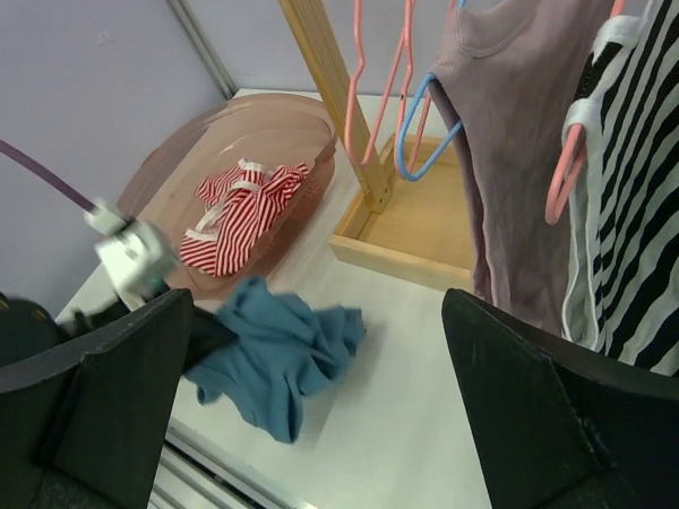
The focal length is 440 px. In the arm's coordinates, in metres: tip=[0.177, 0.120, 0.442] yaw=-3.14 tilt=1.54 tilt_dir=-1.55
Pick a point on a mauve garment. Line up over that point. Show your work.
Mauve garment: at (509, 62)
Where the gripper would land: (454, 497)
Gap right in the picture ≈ 0.108 m
Gap up in the picture ≈ 0.187 m
Picture right, in the arm's axes = (cos(yaw), sin(yaw)) = (cos(-3.14), sin(-3.14)) = (-1.000, -0.002)
Picture up, in the arm's axes = (-sin(yaw), cos(yaw)) = (0.002, -1.000)
Move = gap right * picture right + gap up * picture up = 0.108 * (-1.000, -0.002) + 0.187 * (0.002, -1.000) = (-0.108, -0.187) m
New position = tip + move = (0.177, 0.120) + (-0.108, -0.187) = (0.069, -0.067) m
Distance to move = sqrt((-0.108)^2 + (-0.187)^2) = 0.216 m
Lined up to begin with (within 0.02 m)? 0.216 >= 0.02, so no
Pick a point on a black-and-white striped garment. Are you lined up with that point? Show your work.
Black-and-white striped garment: at (629, 231)
Where the gripper would land: (454, 497)
Gap right in the picture ≈ 0.194 m
Gap up in the picture ≈ 0.158 m
Picture right, in the arm's axes = (cos(yaw), sin(yaw)) = (cos(-3.14), sin(-3.14)) = (-1.000, -0.002)
Picture up, in the arm's axes = (-sin(yaw), cos(yaw)) = (0.002, -1.000)
Move = gap right * picture right + gap up * picture up = 0.194 * (-1.000, -0.002) + 0.158 * (0.002, -1.000) = (-0.194, -0.158) m
New position = tip + move = (0.177, 0.120) + (-0.194, -0.158) = (-0.017, -0.038) m
Distance to move = sqrt((-0.194)^2 + (-0.158)^2) = 0.250 m
Lined up (within 0.02 m)? 0.250 >= 0.02, so no
